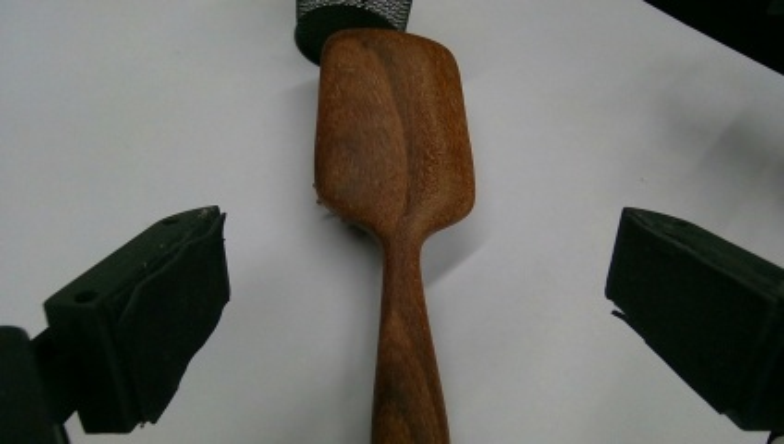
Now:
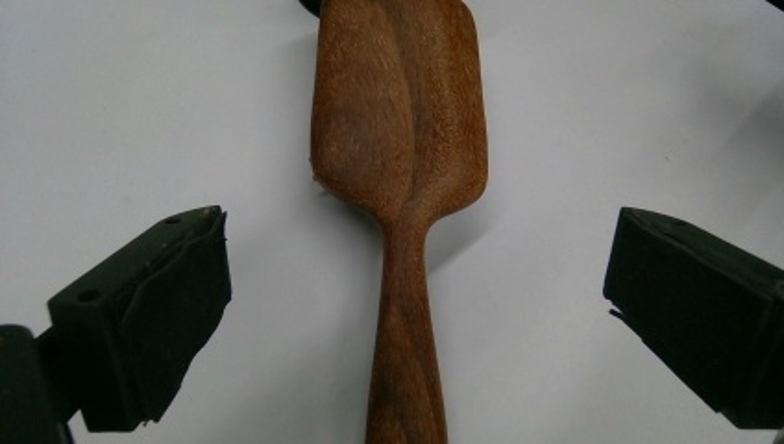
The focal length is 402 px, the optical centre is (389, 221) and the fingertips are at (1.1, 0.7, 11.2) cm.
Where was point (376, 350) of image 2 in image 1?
[378, 353]
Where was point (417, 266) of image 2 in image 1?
[414, 274]
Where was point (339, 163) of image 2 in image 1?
[340, 185]
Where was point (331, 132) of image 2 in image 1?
[333, 158]
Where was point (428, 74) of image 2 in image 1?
[417, 107]
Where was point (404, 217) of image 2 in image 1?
[400, 230]
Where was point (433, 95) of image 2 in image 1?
[423, 124]
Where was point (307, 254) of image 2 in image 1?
[312, 271]
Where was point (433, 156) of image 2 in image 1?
[425, 176]
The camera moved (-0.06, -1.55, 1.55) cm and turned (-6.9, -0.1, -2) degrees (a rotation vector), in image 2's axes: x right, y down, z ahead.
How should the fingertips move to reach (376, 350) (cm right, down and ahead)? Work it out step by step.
In image 1: (378, 353)
Lens distortion: small
Without the rotation = (378, 353) rotated by (6.9, 0.1, 2) degrees = (375, 301)
Disparity in y = 301 - 350 = -49 px
Pixels from centre = 301 - 221 = 80 px
Depth = (focal length * move down - pixels from centre * move ahead) / disparity = (402 * (-1.55) - 80 * 1.55) / (-49) = (-623.1 - 124) / (-49) = -747.1 / (-49) = 15.2 cm
Right of the camera = (x - centre x) * depth / focal length = (376 - 389) * 15.2 / 402 = -0.5 cm
Down from the camera = (y - centre y) * depth / focal length = (350 - 221) * 15.2 / 402 = 4.9 cm
Offset = (right, down, depth) - fingertips = (-0.5, 4.9, 15.2) - (1.1, 0.7, 11.2) = (-1.6, 4.2, 4.0) cm
If I closed now, would that point be between the fingertips? no
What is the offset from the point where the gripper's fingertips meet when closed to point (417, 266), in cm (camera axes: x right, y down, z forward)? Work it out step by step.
In image 1: (414, 274)
Lens distortion: small
Without the rotation = (414, 274) rotated by (6.9, 0.1, 2) degrees = (413, 226)
Disparity in y = 226 - 266 = -40 px
Pixels from centre = 226 - 221 = 5 px
Depth = (focal length * move down - pixels from centre * move ahead) / disparity = (402 * (-1.55) - 5 * 1.55) / (-40) = (-623.1 - 7.75) / (-40) = -630.85 / (-40) = 15.8 cm
Right of the camera = (x - centre x) * depth / focal length = (417 - 389) * 15.8 / 402 = 1.1 cm
Down from the camera = (y - centre y) * depth / focal length = (266 - 221) * 15.8 / 402 = 1.8 cm
Offset = (right, down, depth) - fingertips = (1.1, 1.8, 15.8) - (1.1, 0.7, 11.2) = (0.0, 1.1, 4.6) cm
If I closed now, would that point be between the fingertips? no
